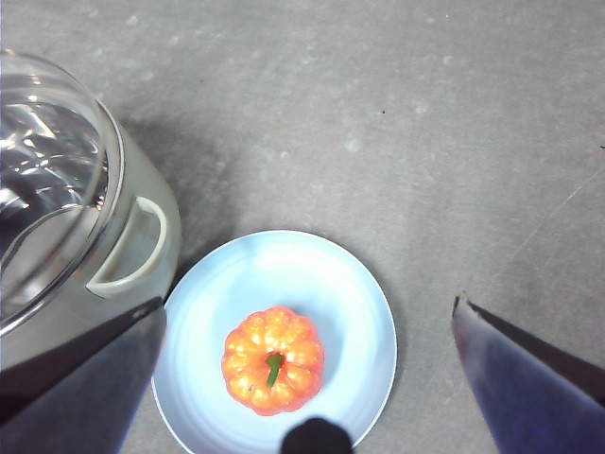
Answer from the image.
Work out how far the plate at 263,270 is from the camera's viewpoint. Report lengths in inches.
approx. 15.6 inches
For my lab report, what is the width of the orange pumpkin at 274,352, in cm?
approx. 7.4 centimetres
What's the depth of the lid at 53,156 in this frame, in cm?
approx. 39.1 centimetres
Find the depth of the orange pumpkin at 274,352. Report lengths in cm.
approx. 30.9 centimetres
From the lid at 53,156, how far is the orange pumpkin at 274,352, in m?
approx. 0.273 metres
